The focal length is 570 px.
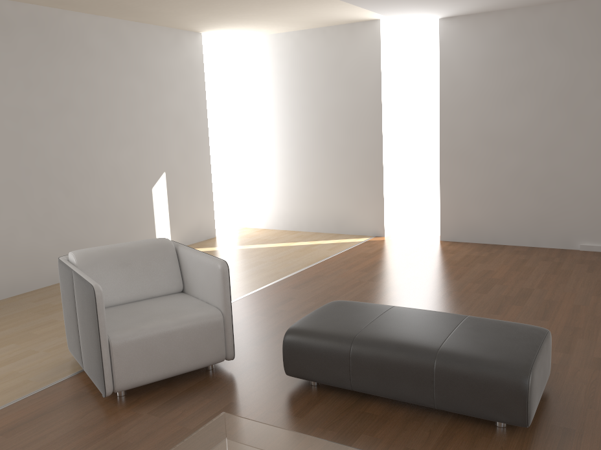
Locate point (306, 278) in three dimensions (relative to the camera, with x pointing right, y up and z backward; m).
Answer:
(0.05, -0.50, -5.36)

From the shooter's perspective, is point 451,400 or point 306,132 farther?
point 306,132

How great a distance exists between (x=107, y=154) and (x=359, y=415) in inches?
169

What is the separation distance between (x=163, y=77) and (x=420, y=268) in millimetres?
3638

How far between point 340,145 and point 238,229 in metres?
1.96

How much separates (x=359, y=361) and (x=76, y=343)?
1.70 m

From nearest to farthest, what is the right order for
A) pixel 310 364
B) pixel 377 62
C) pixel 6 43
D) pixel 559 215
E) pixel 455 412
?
pixel 455 412 → pixel 310 364 → pixel 6 43 → pixel 559 215 → pixel 377 62

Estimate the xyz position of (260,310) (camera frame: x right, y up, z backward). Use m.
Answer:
(-0.31, -0.67, -4.49)

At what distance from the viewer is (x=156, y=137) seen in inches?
260

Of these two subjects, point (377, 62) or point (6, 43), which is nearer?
point (6, 43)

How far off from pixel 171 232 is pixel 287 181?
173 centimetres

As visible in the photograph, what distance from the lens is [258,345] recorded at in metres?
3.77

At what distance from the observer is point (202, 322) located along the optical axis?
3.26 metres

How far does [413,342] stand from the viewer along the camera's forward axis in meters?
2.80

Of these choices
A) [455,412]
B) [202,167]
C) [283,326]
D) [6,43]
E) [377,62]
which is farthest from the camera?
[202,167]

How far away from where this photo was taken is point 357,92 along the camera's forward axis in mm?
6957

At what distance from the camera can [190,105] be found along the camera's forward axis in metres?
7.04

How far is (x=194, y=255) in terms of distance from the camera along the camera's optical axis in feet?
11.8

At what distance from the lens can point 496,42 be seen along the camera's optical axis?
603 centimetres

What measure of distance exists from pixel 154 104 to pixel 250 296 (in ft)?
9.40

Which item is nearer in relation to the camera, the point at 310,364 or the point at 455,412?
the point at 455,412

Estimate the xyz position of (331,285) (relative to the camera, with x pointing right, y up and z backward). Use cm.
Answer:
(28, -54, -509)

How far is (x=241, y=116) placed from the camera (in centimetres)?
791
